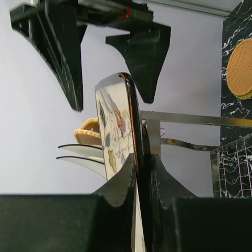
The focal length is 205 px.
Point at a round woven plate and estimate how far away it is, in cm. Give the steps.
Location: (246, 68)
Opposite edges: (240, 99), (249, 38)
Size in pixels = sqrt((249 - 240)**2 + (99 - 38)**2) = 62 px
True size ~ 18.9 cm
Distance = focal length * true size / size in pixels = 205 * 18.9 / 62 = 62.5 cm
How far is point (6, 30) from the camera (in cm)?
70.9
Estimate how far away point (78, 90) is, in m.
0.167
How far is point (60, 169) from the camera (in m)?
0.706
